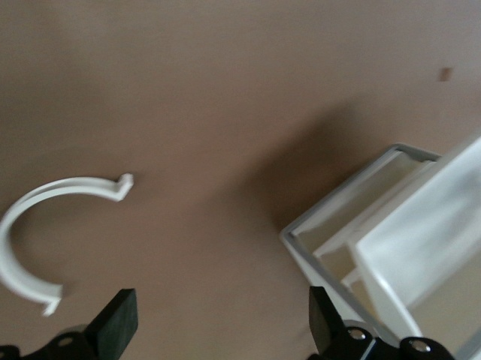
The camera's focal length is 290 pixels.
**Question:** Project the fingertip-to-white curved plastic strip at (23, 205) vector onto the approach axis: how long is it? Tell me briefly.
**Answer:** Looks like 0.142 metres.

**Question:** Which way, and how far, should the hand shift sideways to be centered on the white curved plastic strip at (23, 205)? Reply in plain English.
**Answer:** For the white curved plastic strip at (23, 205): 0.221 metres to the left.

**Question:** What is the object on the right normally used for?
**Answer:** It looks like a container, normally used for holding or storing things.

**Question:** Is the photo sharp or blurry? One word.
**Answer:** Blurry

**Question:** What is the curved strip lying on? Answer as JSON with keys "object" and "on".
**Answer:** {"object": "curved strip", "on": "brown surface"}

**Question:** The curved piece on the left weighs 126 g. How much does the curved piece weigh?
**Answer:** The curved piece weighs 126 g.

